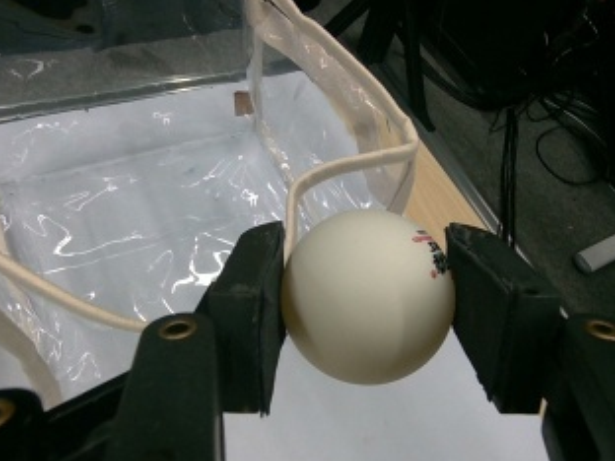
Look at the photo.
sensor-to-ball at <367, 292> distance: 8.7 centimeters
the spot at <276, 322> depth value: 9.1 centimeters
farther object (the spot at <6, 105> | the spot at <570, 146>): the spot at <570, 146>
